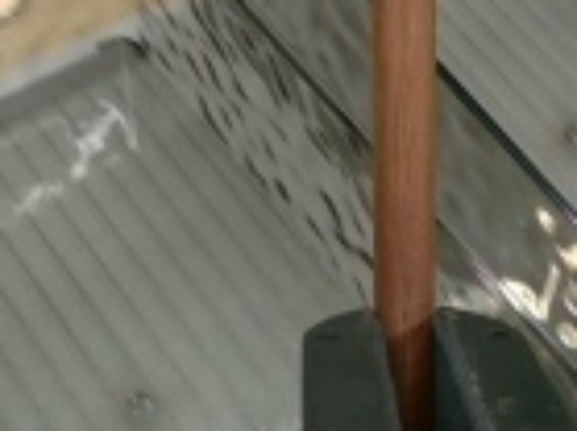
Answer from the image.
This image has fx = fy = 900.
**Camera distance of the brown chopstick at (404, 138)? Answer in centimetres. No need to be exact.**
around 9cm

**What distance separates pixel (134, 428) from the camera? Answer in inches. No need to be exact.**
around 10in

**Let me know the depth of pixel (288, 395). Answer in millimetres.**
around 271mm

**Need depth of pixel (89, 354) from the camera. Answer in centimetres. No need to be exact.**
around 28cm

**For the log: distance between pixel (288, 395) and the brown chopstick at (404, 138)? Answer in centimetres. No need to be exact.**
around 19cm

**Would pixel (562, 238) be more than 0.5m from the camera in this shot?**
no

